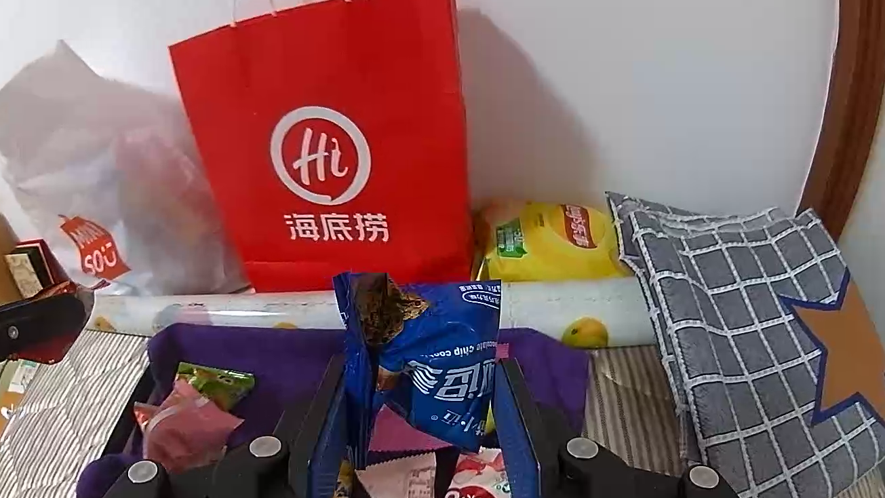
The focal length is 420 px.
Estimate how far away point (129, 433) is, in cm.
25.7
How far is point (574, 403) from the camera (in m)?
0.269
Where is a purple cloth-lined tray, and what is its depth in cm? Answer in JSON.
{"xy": [289, 362], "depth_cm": 33.1}
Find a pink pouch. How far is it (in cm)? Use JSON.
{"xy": [187, 429], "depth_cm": 20.5}
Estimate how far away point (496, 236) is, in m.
0.381
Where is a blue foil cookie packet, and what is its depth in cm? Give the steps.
Pixel: (417, 344)
Opposite edges: (345, 371), (495, 355)
Apparent span = √((495 - 345)² + (371 - 355)²) = 151 px
Real span ≈ 4.0 cm
Depth = focal length × real span / apparent span = 420 × 4.0 / 151 = 11.1 cm
